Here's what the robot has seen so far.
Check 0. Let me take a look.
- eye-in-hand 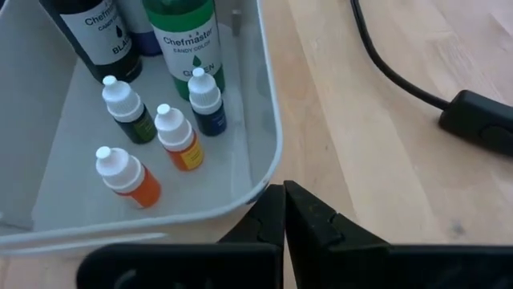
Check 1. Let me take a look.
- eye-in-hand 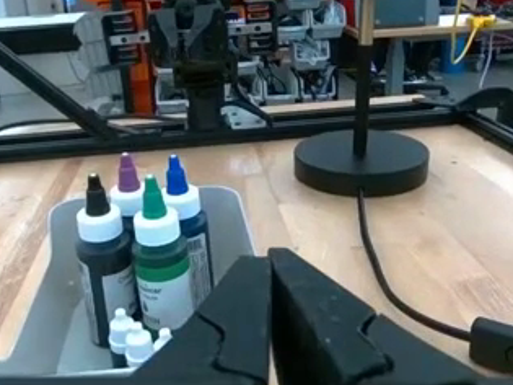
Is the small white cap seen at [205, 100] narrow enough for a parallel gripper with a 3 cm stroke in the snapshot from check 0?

Yep.

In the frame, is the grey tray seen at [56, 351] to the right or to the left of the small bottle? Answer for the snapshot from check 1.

Left.

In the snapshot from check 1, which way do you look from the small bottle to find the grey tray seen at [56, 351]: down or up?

Down.

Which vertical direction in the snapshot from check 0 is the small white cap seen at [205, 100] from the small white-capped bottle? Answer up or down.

Up.

